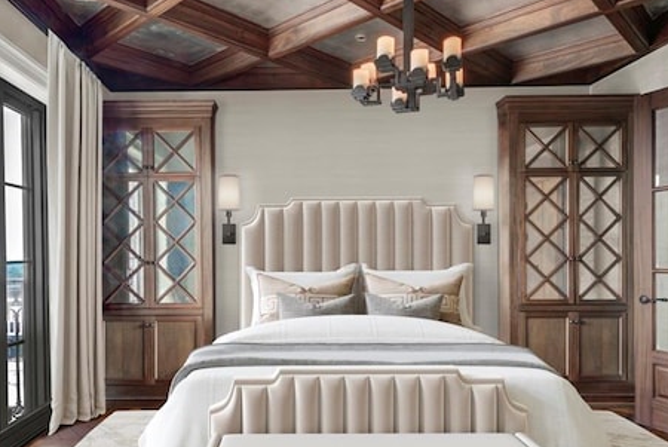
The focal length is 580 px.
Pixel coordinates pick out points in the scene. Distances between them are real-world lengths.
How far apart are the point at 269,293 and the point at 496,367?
1.94 m

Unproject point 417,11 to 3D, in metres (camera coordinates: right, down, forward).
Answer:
(0.55, -1.38, 3.80)

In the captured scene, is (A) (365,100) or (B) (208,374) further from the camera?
(A) (365,100)

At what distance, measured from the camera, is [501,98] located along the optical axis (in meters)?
4.90

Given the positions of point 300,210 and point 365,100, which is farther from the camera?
point 300,210

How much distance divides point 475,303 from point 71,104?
136 inches

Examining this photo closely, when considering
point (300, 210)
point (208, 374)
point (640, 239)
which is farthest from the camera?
point (300, 210)

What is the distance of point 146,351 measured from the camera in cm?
473

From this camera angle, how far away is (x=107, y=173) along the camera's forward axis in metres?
4.83

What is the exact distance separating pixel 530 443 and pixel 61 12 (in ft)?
12.7

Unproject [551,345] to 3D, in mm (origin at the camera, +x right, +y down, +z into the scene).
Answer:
(1737, 971, 4507)

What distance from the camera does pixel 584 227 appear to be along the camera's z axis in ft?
15.1

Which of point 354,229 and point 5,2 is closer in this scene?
point 5,2

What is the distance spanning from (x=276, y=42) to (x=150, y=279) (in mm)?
2147

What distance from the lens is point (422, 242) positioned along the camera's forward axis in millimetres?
4677

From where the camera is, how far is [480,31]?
4099 millimetres

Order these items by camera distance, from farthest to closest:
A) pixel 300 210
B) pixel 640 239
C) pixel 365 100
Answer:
pixel 300 210
pixel 640 239
pixel 365 100

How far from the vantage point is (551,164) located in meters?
4.64

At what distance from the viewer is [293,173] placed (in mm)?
5006

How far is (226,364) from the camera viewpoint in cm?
267

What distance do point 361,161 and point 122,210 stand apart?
2034 millimetres

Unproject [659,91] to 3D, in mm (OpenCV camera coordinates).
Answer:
(2256, -913, 3947)

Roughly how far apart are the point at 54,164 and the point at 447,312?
2826 mm
